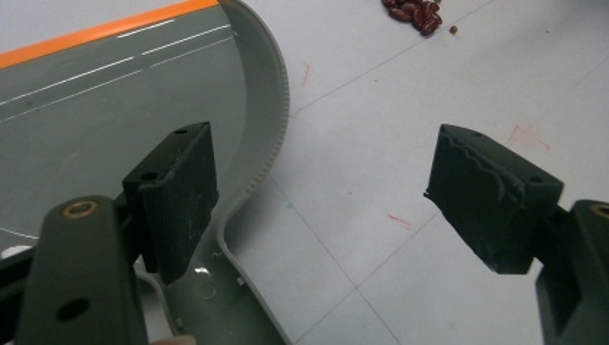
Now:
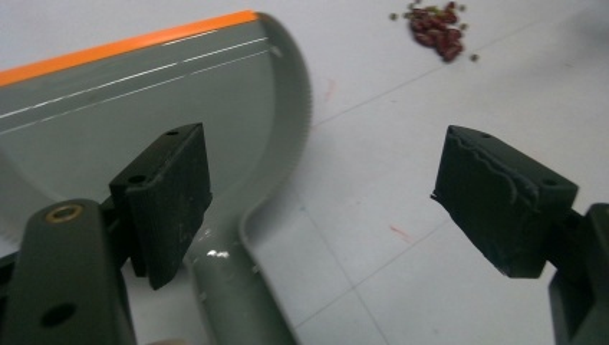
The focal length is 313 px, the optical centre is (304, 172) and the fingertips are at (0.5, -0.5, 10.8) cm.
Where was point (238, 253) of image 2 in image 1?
[219, 265]
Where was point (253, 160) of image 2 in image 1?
[227, 157]
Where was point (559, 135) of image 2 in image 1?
[549, 102]
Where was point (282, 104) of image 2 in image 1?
[254, 93]
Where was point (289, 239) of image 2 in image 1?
[277, 241]
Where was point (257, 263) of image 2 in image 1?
[242, 274]
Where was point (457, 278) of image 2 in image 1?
[466, 263]
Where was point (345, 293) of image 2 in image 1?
[348, 295]
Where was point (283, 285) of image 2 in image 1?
[276, 295]
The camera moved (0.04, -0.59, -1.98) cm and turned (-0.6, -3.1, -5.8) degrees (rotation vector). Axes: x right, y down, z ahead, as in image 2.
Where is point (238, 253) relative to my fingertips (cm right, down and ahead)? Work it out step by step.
Same point in image 1: (219, 265)
Lens distortion: small
With the camera's turn undone = (219, 265) rotated by (0.6, 3.1, 5.8) degrees = (229, 252)
Parallax in x = 229 - 238 = -9 px, too small to triangulate
Estimated depth ≈ 16.0 cm
Right of the camera = (x - centre x) × depth / focal length = (238 - 304) × 16.0 / 313 = -3.4 cm
Down from the camera = (y - centre y) × depth / focal length = (253 - 172) × 16.0 / 313 = 4.1 cm
From the fingertips = (right, down, depth) - fingertips = (-3.4, 4.1, 16.0) - (0.5, -0.5, 10.8) = (-3.9, 4.6, 5.2) cm
Is that point where the fingertips would close? no
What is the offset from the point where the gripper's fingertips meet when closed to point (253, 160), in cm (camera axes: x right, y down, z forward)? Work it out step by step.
Same point in image 1: (227, 157)
Lens distortion: small
With the camera's turn undone = (227, 157) rotated by (0.6, 3.1, 5.8) degrees = (247, 147)
Parallax in y = 147 - 160 = -13 px
Pixels from centre = 147 - 172 = -25 px
Depth = (focal length × move down - pixels from centre × move ahead) / parallax = (313 × (-0.59) - (-25) × (-1.98)) / (-13) = (-184.67 - 49.5) / (-13) = -234.17 / (-13) = 18.0 cm
Right of the camera = (x - centre x) × depth / focal length = (253 - 304) × 18.0 / 313 = -2.9 cm
Down from the camera = (y - centre y) × depth / focal length = (160 - 172) × 18.0 / 313 = -0.7 cm
From the fingertips = (right, down, depth) - fingertips = (-2.9, -0.7, 18.0) - (0.5, -0.5, 10.8) = (-3.4, -0.2, 7.2) cm
Is that point where the fingertips would close? no
